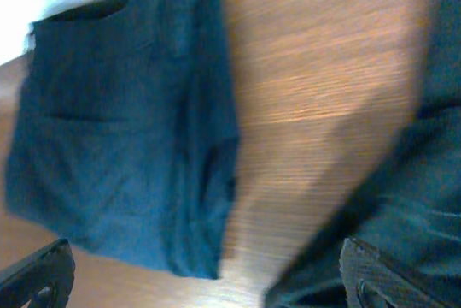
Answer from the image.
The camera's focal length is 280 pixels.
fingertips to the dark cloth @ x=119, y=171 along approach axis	14.4 centimeters
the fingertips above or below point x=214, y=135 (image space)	below
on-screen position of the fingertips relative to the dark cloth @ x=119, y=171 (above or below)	below
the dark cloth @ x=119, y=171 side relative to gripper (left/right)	left
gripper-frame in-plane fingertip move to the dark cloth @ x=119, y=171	left by 7.9 centimeters, down by 5.0 centimeters
